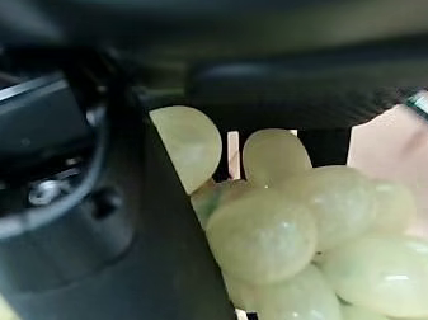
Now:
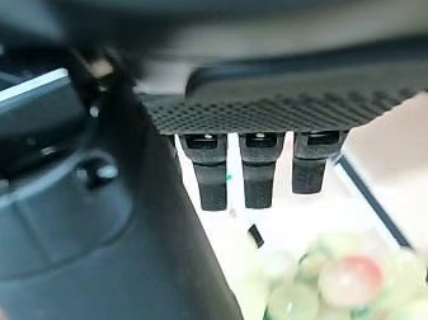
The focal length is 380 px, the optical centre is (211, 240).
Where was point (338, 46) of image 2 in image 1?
on the gripper
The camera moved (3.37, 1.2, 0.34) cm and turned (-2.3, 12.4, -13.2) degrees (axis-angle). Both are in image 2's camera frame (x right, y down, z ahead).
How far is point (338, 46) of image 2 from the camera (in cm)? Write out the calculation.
In image 1: it moves with the camera, so can't triangulate
Depth ≈ 4.7 cm
